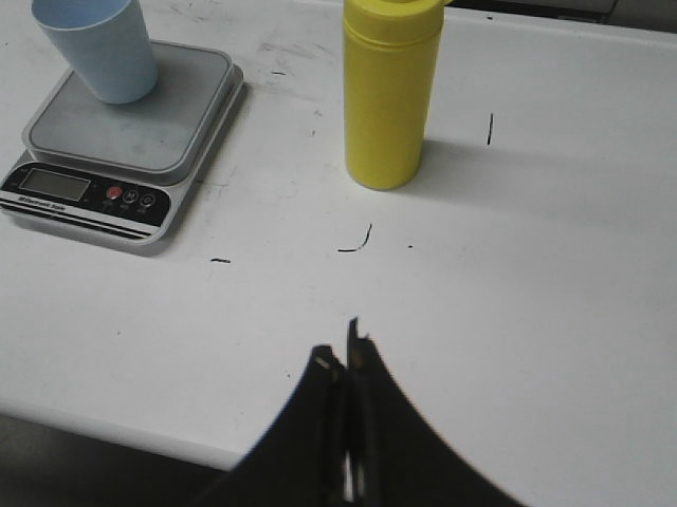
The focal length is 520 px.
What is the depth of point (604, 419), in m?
0.336
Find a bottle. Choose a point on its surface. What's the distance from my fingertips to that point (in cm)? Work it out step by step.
Where the fingertips would meet: pixel (348, 383), depth ≈ 11.7 cm
Bottle: pixel (391, 36), depth ≈ 29.7 cm
Ahead = object depth − fingertip depth = 29.7 − 11.7 = 18.0 cm
Right of the fingertips ≈ 2.9 cm
Down from the fingertips ≈ -14.8 cm
Straight-line distance = √(ahead² + right² + down²) = √(18.0² + 2.9² + (-14.8)²) = 23.5 cm
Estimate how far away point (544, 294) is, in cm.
38.3
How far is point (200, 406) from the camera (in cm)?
34.9
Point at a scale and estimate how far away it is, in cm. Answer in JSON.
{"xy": [104, 173], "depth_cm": 42.7}
